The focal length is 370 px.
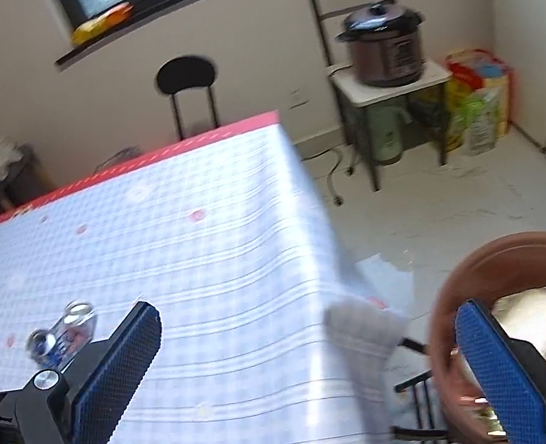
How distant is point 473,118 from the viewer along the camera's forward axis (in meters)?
1.287

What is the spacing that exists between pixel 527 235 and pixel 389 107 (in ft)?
3.698

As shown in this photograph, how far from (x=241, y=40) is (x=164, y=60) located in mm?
320

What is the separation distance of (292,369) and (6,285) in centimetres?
63.8

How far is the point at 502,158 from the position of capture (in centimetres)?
133.2

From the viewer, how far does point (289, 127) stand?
1.642 m

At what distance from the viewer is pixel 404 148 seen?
5.135 ft

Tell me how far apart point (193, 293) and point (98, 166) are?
1383 millimetres

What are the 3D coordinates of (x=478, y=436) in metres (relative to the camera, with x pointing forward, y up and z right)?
(0.250, -0.199, 0.179)

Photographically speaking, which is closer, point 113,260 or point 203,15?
point 113,260

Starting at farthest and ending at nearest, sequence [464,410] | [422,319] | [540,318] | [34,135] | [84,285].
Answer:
[34,135] > [422,319] > [84,285] > [540,318] > [464,410]

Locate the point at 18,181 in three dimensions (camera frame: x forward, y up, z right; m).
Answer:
(1.366, 0.158, -1.165)

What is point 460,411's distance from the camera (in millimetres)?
269

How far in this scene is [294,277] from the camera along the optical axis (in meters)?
0.362

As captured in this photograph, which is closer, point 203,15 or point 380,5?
point 380,5

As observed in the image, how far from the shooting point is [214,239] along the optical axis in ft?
1.603

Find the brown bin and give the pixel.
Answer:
(534, 271)

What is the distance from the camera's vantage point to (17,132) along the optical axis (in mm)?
1359
